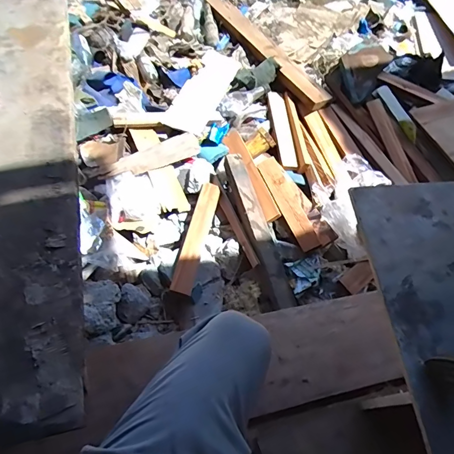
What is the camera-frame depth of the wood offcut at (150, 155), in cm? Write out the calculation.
Opposite edges: (104, 176), (198, 140)
Physical span across the line of sight ≈ 30.9 cm
Apparent span = sqrt((198 - 104)^2 + (176 - 140)^2) = 101 px
Focal length ≈ 370 px
Depth = focal length * physical span / apparent span = 370 * 30.9 / 101 = 113.2 cm
